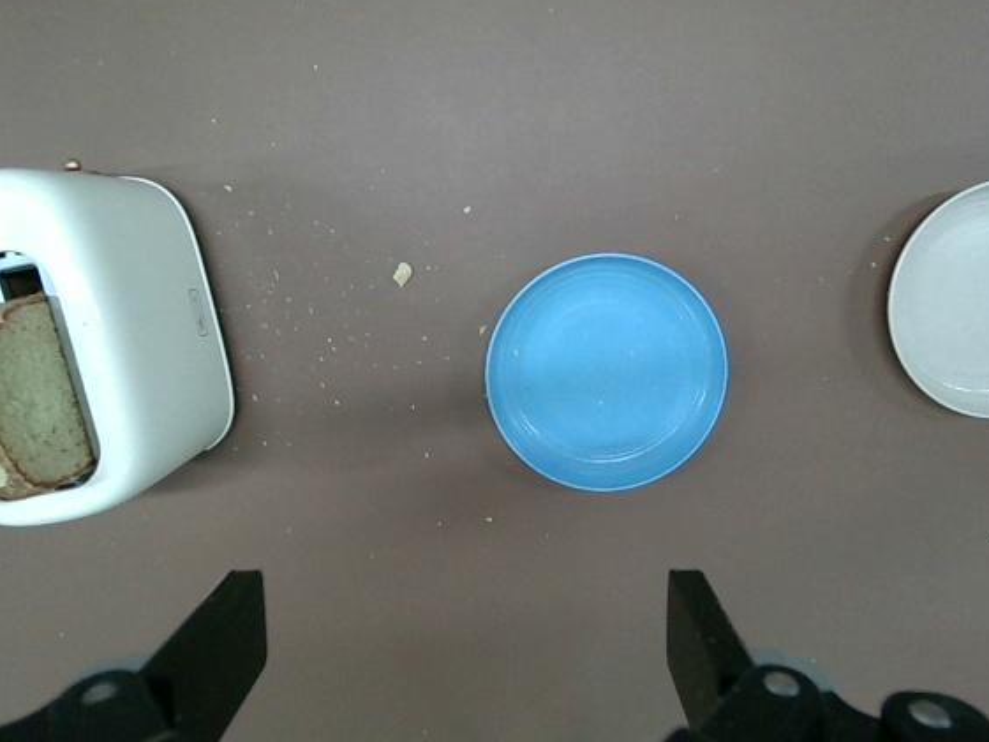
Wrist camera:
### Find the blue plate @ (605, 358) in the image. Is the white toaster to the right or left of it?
left

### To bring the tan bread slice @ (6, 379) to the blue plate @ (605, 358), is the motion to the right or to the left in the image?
right

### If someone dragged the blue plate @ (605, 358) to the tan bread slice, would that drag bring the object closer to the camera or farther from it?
closer

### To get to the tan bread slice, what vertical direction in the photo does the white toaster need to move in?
down

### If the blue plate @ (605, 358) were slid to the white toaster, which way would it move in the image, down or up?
up

